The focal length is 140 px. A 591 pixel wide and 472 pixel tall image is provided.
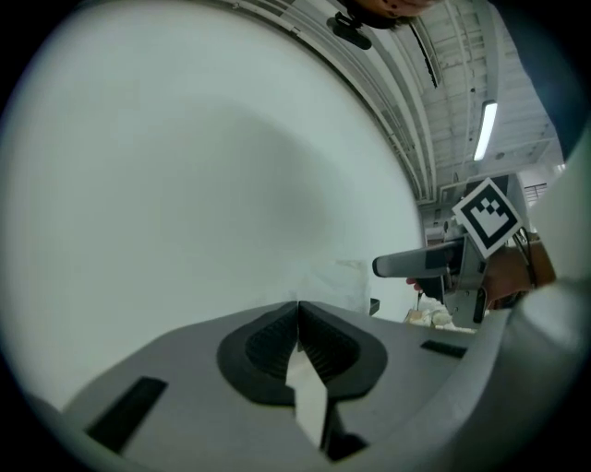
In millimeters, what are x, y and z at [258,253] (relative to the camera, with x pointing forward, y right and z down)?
(198, -57, 26)

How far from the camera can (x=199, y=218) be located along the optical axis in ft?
0.50

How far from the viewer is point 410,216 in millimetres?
1377

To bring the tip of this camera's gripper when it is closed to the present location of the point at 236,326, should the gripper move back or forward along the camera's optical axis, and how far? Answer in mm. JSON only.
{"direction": "back", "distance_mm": 45}

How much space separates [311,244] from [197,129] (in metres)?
0.28

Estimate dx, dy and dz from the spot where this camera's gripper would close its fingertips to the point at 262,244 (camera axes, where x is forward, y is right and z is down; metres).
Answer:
(0.095, -0.059, -0.039)

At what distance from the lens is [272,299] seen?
20.3 cm

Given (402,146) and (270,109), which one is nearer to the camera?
(270,109)

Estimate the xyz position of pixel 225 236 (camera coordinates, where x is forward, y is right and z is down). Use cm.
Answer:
(17.1, -9.3, 0.2)

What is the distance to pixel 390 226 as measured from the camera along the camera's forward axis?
2.211 ft

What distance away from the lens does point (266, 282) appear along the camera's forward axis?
0.657 ft

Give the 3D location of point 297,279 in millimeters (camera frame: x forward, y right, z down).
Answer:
(239, 2, 79)

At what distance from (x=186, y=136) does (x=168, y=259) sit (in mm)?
169

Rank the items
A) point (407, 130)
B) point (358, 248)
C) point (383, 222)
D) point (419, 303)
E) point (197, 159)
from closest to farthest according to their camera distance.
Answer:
point (197, 159), point (358, 248), point (383, 222), point (407, 130), point (419, 303)

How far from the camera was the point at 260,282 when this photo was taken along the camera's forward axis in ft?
0.64

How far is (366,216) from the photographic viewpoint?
463 millimetres

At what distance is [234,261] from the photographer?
6.85 inches

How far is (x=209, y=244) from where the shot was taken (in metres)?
0.16

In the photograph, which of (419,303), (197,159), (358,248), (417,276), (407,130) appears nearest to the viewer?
(417,276)

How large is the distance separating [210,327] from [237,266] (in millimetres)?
121

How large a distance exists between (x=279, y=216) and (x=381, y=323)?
200 mm

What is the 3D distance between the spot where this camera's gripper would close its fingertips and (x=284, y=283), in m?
0.12

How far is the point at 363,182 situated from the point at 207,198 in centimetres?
52.8

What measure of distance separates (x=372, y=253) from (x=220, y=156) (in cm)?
51.7

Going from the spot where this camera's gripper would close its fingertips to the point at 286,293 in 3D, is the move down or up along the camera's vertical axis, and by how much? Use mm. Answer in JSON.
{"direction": "down", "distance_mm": 44}

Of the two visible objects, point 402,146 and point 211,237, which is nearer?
point 211,237

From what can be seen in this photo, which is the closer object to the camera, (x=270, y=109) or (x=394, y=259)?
(x=394, y=259)
